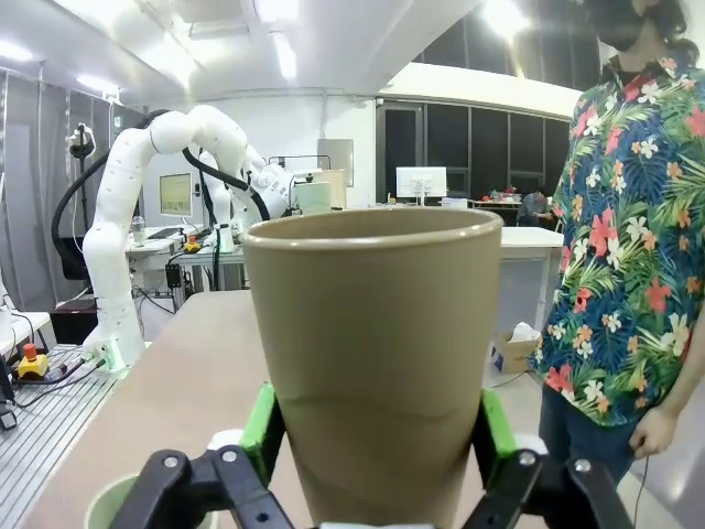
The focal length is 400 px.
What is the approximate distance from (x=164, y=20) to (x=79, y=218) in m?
2.54

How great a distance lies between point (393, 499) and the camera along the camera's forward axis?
104mm

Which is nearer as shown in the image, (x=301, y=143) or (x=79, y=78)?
(x=79, y=78)

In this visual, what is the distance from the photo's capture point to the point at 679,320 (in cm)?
49.5

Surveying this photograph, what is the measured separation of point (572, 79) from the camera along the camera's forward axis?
5.09m

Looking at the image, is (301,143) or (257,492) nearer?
(257,492)

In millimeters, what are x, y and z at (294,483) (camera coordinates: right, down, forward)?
(-68, 241, 429)

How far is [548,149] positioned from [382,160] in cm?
292.5

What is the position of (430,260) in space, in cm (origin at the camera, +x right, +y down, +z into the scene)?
(1.6, -0.4, 7.9)

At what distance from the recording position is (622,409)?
561 millimetres

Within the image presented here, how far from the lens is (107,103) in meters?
4.21

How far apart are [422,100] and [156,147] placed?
5.94 metres

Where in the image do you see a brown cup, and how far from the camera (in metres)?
[376,353], 0.086 metres

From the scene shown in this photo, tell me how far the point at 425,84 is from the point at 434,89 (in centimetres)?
16.9

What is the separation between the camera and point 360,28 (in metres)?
3.13

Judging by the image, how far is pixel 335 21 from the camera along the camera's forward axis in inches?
116.60

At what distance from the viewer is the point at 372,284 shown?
0.261 feet

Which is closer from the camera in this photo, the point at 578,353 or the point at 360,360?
the point at 360,360
